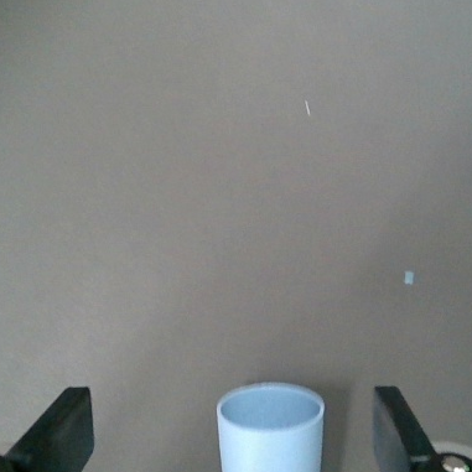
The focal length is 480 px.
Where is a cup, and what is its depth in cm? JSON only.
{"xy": [264, 468], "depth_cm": 32.9}
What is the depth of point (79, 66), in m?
0.41
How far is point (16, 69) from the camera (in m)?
0.41
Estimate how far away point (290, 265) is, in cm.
39.1
